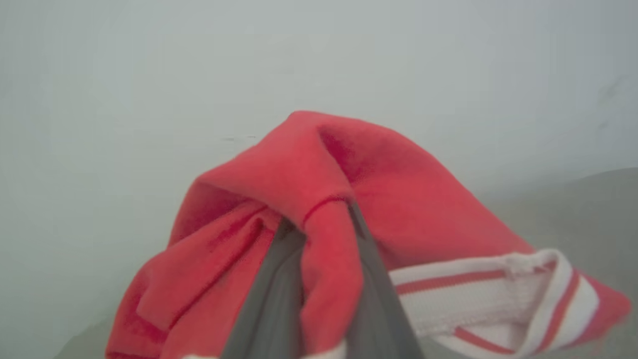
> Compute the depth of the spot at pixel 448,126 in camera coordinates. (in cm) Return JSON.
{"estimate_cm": 54.8}
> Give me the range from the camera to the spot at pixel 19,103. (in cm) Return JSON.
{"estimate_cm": 42.4}
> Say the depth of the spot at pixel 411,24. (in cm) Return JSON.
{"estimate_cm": 45.5}
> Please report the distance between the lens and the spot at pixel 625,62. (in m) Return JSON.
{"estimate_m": 0.541}
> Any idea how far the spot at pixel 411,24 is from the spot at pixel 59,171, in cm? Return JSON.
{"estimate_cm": 58.2}
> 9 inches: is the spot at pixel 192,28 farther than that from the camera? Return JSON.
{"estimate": true}
